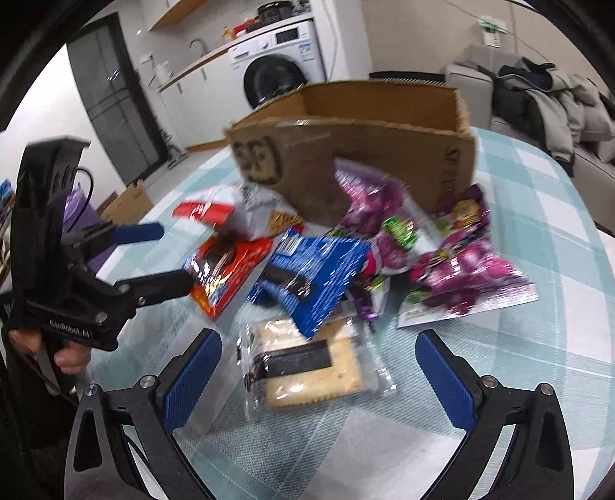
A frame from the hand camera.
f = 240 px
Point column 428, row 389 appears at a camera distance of 11 cm.
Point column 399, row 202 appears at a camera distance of 12 cm.
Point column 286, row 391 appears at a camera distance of 11 cm.
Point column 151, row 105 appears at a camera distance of 148 cm.
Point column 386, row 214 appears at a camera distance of 13 cm.
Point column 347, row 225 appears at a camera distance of 14 cm.
